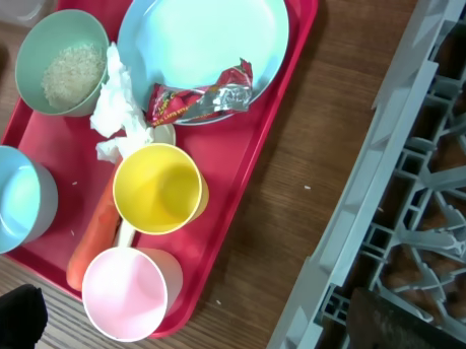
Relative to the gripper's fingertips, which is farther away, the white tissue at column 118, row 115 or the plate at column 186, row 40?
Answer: The plate.
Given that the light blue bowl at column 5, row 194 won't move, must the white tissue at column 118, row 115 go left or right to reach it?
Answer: Left.
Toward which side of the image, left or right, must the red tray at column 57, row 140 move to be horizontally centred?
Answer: Right.
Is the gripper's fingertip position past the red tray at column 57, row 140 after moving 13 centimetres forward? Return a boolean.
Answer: False
